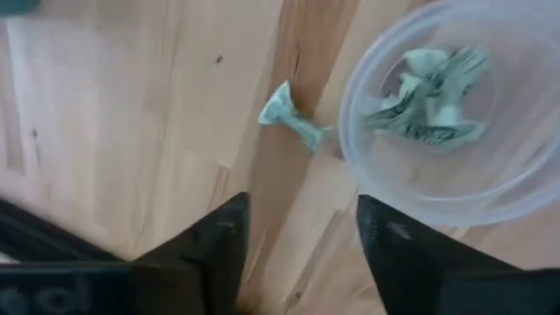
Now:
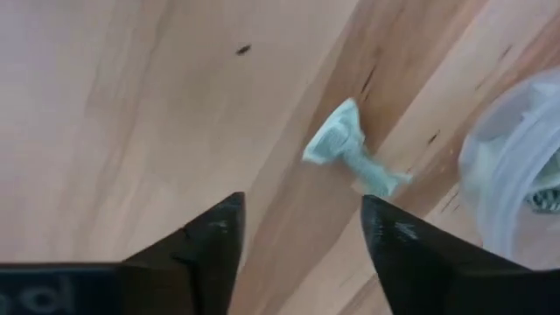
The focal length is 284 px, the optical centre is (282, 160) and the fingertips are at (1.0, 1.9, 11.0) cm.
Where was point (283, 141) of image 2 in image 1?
[252, 115]
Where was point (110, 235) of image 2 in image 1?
[166, 188]
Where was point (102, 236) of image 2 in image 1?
[162, 190]
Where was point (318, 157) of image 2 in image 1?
[266, 121]
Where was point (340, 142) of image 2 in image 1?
[278, 109]
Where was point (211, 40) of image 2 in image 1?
[201, 56]
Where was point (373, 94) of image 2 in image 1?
[302, 73]
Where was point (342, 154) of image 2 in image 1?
[279, 117]
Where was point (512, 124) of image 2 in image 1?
[398, 82]
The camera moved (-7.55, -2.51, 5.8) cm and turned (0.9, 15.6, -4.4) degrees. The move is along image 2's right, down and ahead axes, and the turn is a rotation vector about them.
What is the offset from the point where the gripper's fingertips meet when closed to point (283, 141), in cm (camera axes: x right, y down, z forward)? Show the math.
Match in image 1: (252, 115)
Lens distortion: small
Without the rotation = (252, 115) rotated by (-0.9, -15.6, 4.4) degrees = (173, 111)
Shift in x = 173 - 283 = -110 px
Pixels from centre = 173 - 282 = -109 px
Depth = (focal length · move right - pixels from centre · move ahead) / shift = (284 · (-7.55) - (-109) · 5.8) / (-110) = (-2144.2 - (-632.2)) / (-110) = -1512 / (-110) = 13.7 cm
Right of the camera = (x - centre x) · depth / focal length = (283 - 282) · 13.7 / 284 = 0.0 cm
Down from the camera = (y - centre y) · depth / focal length = (141 - 160) · 13.7 / 284 = -0.9 cm
Offset = (right, down, depth) - fingertips = (0.0, -0.9, 13.7) - (1.0, 1.9, 11.0) = (-1.0, -2.8, 2.7) cm
Is that point where the fingertips would close? no
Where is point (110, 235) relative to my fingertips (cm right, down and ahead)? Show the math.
Match in image 1: (166, 188)
Lens distortion: small
Without the rotation = (166, 188) rotated by (-0.9, -15.6, 4.4) degrees = (59, 184)
Shift in x = 59 - 110 = -51 px
Pixels from centre = 59 - 282 = -223 px
Depth = (focal length · move right - pixels from centre · move ahead) / shift = (284 · (-7.55) - (-223) · 5.8) / (-51) = (-2144.2 - (-1293.4)) / (-51) = -850.8 / (-51) = 16.7 cm
Right of the camera = (x - centre x) · depth / focal length = (110 - 282) · 16.7 / 284 = -10.1 cm
Down from the camera = (y - centre y) · depth / focal length = (235 - 160) · 16.7 / 284 = 4.4 cm
Offset = (right, down, depth) - fingertips = (-10.1, 4.4, 16.7) - (1.0, 1.9, 11.0) = (-11.1, 2.5, 5.7) cm
Is that point where the fingertips would close? no
